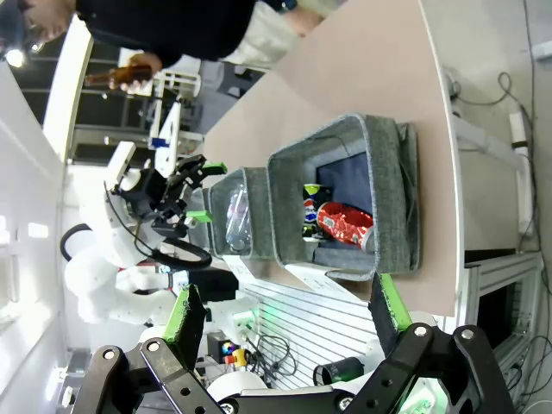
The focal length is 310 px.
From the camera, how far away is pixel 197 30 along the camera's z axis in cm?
78.8

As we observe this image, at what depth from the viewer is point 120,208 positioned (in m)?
0.49

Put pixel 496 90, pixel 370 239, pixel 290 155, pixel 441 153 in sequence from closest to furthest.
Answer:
pixel 441 153 < pixel 370 239 < pixel 290 155 < pixel 496 90

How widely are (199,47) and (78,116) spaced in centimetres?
615.9

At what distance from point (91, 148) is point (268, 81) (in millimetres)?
6122

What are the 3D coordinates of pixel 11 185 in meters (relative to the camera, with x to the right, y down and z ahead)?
(-2.981, -0.305, 2.560)

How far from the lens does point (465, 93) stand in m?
1.06

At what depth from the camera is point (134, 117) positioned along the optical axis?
593.3 centimetres

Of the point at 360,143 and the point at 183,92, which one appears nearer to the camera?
the point at 360,143

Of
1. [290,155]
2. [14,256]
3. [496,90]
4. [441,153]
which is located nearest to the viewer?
[441,153]

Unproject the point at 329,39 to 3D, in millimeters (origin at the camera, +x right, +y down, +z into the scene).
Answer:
(108, -381, 613)

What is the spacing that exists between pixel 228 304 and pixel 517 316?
105.6 cm

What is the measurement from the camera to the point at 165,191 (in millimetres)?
508

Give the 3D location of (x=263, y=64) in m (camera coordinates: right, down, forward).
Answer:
(-0.054, -0.486, 0.950)

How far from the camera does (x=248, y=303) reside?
3.950ft

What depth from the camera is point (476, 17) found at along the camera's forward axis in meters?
0.95

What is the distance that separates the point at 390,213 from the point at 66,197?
645.5cm

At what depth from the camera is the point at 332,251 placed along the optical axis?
58.2 centimetres

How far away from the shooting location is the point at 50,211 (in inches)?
169.59

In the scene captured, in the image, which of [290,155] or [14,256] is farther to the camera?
[14,256]

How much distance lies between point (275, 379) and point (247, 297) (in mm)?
359

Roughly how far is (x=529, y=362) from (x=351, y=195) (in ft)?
3.05

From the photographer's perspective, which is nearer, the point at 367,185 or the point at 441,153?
the point at 441,153
